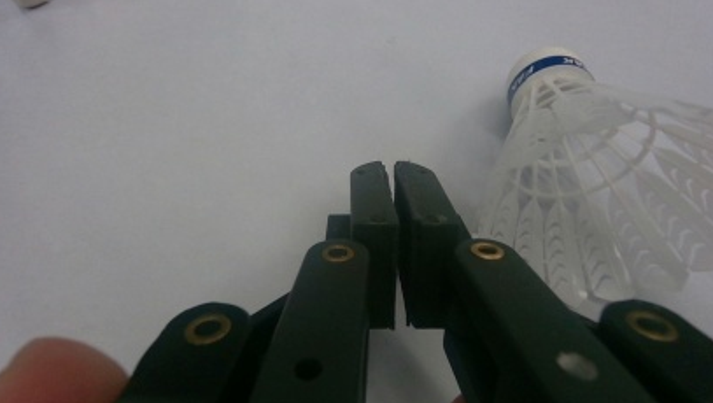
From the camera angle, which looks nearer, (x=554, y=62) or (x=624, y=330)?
(x=624, y=330)

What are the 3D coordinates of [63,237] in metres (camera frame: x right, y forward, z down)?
(-0.095, 0.124, 0.012)

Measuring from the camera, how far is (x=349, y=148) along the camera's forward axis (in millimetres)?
137

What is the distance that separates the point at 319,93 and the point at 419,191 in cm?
7.7

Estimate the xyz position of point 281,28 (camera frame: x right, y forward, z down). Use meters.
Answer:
(-0.033, 0.166, -0.075)

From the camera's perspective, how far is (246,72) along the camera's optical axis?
154 mm

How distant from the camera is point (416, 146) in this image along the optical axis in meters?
0.137

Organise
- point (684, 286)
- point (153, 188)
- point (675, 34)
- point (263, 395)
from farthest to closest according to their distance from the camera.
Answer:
point (675, 34) > point (153, 188) > point (684, 286) > point (263, 395)

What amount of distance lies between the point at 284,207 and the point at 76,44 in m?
0.123

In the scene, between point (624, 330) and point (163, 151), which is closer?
point (624, 330)

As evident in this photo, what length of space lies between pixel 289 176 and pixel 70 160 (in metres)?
0.080

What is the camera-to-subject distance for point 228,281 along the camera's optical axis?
0.381ft

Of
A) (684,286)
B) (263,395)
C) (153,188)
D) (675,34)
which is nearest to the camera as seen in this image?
(263,395)

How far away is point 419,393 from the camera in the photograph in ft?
0.331

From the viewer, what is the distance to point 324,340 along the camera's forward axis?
0.053 meters

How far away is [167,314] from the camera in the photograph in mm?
112

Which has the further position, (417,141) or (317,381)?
(417,141)

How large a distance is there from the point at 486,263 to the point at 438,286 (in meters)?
0.014

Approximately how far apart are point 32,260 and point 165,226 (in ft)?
0.136

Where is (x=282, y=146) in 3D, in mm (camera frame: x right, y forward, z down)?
(-26, 138, -20)

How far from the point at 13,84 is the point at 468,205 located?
7.16 inches

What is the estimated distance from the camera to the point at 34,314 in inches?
4.44

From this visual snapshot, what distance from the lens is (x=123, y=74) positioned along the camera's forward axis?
6.11 inches
